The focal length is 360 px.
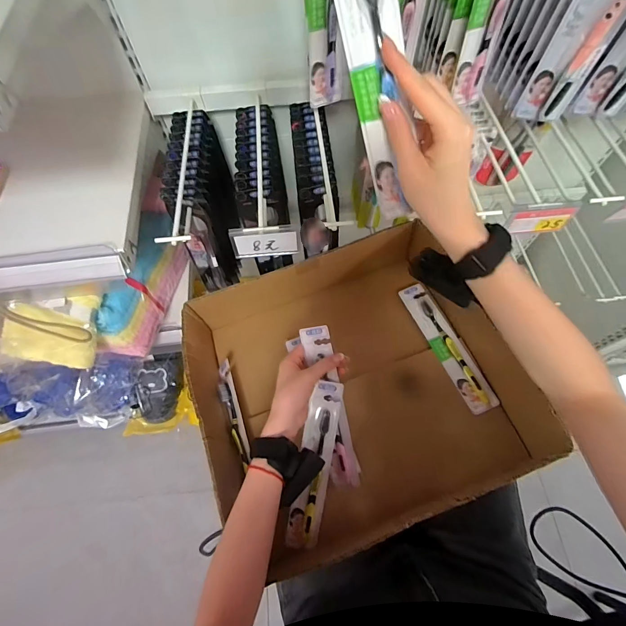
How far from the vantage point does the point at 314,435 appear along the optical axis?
488 millimetres

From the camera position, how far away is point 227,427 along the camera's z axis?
0.551 meters

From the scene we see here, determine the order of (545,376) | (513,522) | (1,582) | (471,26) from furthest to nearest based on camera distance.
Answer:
1. (1,582)
2. (513,522)
3. (471,26)
4. (545,376)

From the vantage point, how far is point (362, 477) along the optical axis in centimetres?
52.4

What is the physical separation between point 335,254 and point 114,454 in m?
1.120

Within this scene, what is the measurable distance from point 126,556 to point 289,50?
1.499 meters

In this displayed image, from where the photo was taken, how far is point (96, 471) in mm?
1224

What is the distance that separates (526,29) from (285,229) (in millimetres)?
368

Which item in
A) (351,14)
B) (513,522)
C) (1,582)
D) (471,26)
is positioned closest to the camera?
(351,14)

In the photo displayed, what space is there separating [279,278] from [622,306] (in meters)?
0.816

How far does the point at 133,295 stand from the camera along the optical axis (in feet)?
1.785

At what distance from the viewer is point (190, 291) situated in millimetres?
676

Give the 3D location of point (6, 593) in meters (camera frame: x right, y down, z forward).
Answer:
(-0.915, 0.838, 1.072)

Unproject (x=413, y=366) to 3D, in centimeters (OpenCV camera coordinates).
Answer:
(16.3, 8.7, 57.9)

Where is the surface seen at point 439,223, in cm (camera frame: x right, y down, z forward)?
(10.6, -7.5, 30.2)

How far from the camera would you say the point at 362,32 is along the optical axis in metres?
0.267

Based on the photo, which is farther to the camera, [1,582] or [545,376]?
[1,582]

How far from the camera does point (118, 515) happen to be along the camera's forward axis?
122.8 centimetres

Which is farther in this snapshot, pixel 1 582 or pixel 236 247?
pixel 1 582

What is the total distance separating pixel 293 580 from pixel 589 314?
93.1cm

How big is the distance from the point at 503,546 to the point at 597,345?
71.7 centimetres

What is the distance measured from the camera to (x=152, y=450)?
4.119 ft

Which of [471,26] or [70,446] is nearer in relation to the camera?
[471,26]
